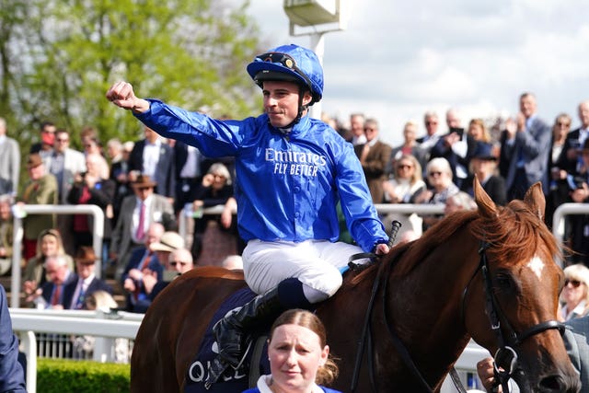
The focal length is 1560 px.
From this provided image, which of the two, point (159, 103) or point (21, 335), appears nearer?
point (159, 103)

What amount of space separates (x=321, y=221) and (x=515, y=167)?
7.67m

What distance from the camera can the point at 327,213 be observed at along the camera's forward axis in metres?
7.18

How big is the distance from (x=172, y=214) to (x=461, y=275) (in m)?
9.78

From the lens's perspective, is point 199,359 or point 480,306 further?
point 199,359

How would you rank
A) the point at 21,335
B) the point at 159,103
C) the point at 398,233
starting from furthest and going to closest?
the point at 398,233 → the point at 21,335 → the point at 159,103

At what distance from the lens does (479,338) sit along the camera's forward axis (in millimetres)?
5930

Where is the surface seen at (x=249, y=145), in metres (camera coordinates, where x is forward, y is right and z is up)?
(7.11, -0.20, 0.23)

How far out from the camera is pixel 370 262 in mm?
6932

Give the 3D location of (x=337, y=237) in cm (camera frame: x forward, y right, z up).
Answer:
(731, 20, -19)

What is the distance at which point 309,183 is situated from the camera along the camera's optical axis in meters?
7.01

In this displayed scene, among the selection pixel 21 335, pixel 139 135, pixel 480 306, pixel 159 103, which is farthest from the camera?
pixel 139 135

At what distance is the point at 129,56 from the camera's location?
37.8 m

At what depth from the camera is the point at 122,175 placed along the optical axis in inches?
664

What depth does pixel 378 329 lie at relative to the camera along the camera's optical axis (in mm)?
6447

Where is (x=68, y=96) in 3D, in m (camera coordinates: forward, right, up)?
(39.18, -5.67, 2.52)

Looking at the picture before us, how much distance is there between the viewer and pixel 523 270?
568 centimetres

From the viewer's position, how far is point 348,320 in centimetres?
658

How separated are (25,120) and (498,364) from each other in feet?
117

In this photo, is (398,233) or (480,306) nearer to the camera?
(480,306)

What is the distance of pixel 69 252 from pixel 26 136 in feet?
81.3

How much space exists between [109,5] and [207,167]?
22.5 metres

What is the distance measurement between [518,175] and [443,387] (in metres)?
6.92
